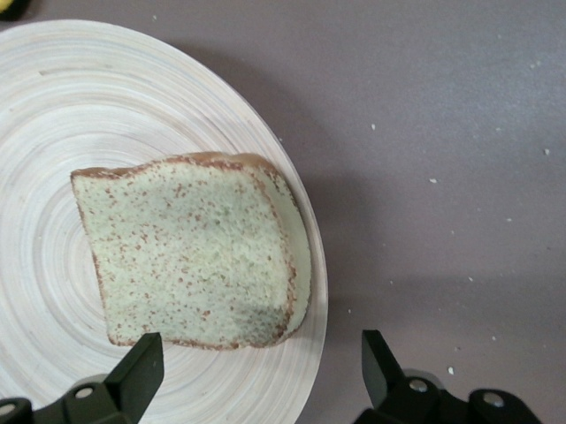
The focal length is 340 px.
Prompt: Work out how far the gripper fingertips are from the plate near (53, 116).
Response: 18.9 cm.

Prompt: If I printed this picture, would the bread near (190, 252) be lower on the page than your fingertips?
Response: No.

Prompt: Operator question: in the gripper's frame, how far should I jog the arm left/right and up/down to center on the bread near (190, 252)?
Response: 4.1 cm left; 3.5 cm up.

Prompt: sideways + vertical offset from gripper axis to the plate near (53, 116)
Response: 13.5 cm left; 11.5 cm up.

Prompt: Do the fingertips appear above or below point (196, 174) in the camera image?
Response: Below.

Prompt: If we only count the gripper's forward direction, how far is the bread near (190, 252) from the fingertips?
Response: 2.9 cm.

